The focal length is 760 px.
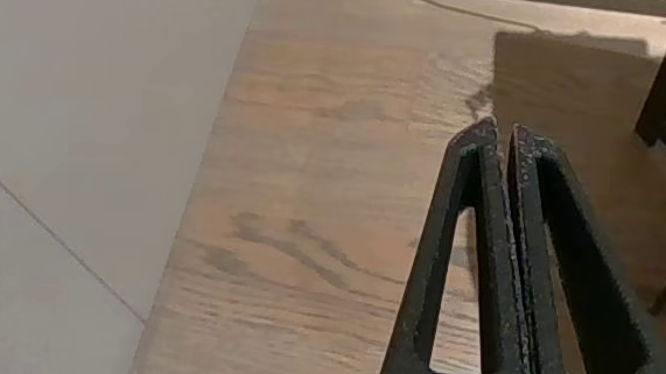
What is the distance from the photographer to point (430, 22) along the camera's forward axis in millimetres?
1154

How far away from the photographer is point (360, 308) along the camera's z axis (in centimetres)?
92.8

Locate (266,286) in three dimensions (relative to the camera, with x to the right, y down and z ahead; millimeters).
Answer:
(-79, 121, 962)

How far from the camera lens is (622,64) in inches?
41.94

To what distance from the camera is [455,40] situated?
1128 millimetres

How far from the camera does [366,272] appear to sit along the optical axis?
3.125 feet

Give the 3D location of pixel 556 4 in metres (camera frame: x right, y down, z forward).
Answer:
(0.346, -0.285, 1.139)

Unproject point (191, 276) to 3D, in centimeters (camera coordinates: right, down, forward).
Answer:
(-17.2, 11.0, 98.2)

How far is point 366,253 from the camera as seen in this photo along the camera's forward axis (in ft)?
3.17

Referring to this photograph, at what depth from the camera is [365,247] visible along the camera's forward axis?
97.0 cm

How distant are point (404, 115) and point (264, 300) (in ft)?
1.05

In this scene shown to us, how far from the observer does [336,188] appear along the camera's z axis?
102.2 centimetres

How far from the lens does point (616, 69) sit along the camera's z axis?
3.491ft
